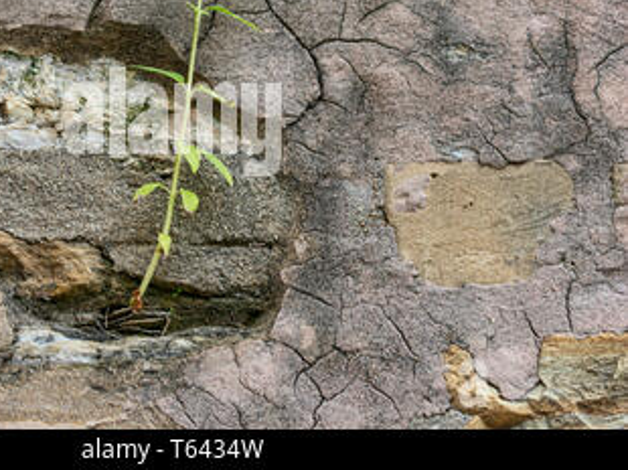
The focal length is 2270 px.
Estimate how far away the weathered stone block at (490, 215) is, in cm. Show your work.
Edges: (385, 205), (573, 203)
True span ≈ 13.8 cm
Span in the image = √((573 - 385)² + (205 - 203)²) = 188 px
Distance = focal length × true span / span in the image = 2270 × 13.8 / 188 = 166.6 cm
